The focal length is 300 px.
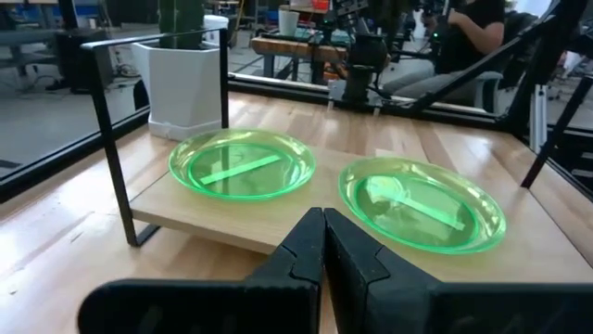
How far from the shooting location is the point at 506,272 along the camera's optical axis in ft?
0.842

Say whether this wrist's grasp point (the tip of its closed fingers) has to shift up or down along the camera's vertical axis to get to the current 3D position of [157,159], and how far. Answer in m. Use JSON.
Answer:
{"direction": "up", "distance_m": 0.034}

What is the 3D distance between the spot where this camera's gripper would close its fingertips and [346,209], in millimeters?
193

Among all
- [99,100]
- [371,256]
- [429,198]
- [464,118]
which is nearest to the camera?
[371,256]

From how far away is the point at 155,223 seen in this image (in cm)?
27.1

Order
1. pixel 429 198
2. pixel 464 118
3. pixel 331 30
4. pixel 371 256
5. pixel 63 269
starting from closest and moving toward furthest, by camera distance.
1. pixel 371 256
2. pixel 63 269
3. pixel 429 198
4. pixel 464 118
5. pixel 331 30

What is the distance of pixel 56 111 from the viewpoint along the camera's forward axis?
8.960 feet

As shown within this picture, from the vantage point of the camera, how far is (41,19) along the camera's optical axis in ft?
10.290

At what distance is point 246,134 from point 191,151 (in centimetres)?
7.6

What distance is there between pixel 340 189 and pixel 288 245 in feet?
0.799

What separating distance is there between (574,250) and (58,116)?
342.5cm

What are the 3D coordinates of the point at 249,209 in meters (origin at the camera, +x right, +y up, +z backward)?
(-0.046, -0.038, -0.282)

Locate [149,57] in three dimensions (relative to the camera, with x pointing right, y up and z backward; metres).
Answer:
(-0.214, 0.160, -0.428)

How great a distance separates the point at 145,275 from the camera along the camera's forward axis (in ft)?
0.874

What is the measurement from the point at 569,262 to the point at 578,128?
59.6 centimetres

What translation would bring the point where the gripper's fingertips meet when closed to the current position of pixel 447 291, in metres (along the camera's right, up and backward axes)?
(0.008, 0.004, 0.074)

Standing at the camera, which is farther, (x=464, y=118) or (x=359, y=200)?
(x=464, y=118)

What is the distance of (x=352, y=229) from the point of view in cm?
8.4

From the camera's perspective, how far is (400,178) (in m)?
0.361

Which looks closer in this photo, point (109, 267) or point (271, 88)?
point (109, 267)

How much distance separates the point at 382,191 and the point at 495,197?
223 mm

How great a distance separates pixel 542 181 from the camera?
0.500 m

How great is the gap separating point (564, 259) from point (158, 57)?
0.559m

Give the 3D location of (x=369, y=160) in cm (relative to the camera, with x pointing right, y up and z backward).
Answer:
(8.7, 1.0, -36.8)

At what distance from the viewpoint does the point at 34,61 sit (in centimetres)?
311.0

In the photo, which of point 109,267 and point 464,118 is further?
point 464,118

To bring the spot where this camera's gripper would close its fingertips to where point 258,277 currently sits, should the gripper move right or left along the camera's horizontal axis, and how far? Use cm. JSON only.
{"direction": "left", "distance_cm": 1.8}
